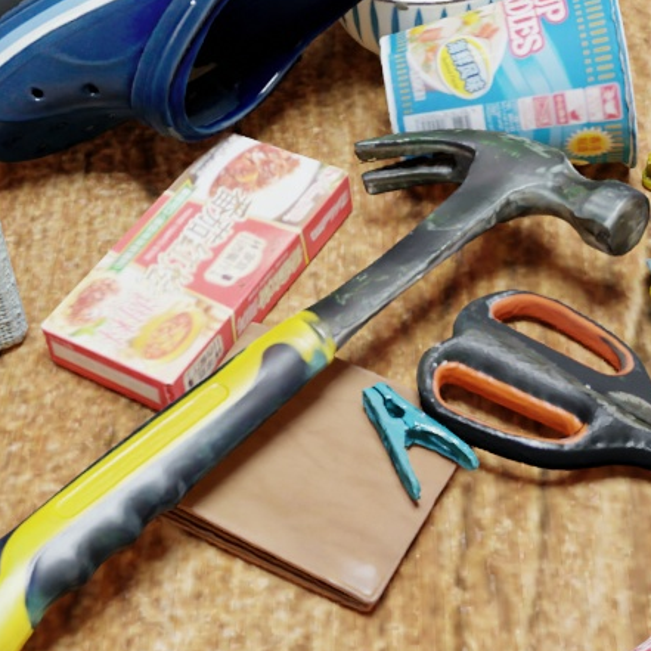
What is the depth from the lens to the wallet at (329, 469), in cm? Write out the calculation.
Edge pixels: (376, 373), (261, 566)
Real size across the view ≈ 9.2 cm
Size in the image = sqrt((376 - 261)^2 + (566 - 373)^2) = 225 px
Focal length ≈ 1350 px
Distance = focal length * real size / size in the image = 1350 * 9.2 / 225 = 55.2 cm
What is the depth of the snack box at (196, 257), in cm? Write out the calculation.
Edge pixels: (309, 157), (94, 379)
Real size across the view ≈ 14.5 cm
Size in the image = sqrt((309 - 94)^2 + (379 - 157)^2) = 309 px
Distance = focal length * real size / size in the image = 1350 * 14.5 / 309 = 63.3 cm
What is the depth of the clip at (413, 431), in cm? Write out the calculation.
Edge pixels: (362, 390), (421, 495)
Real size across the view ≈ 4.8 cm
Size in the image = sqrt((421 - 362)^2 + (495 - 390)^2) = 120 px
Distance = focal length * real size / size in the image = 1350 * 4.8 / 120 = 54.0 cm
